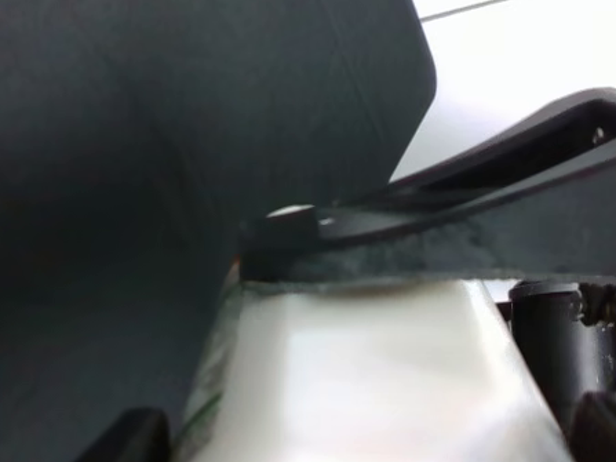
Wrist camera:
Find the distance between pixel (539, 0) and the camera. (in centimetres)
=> around 68.0 centimetres
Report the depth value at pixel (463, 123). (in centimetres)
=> around 75.2 centimetres
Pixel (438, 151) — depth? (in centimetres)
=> around 77.0 centimetres
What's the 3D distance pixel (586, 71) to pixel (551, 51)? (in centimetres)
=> around 3.2 centimetres
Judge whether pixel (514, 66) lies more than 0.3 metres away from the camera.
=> yes
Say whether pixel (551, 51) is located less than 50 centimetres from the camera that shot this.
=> no
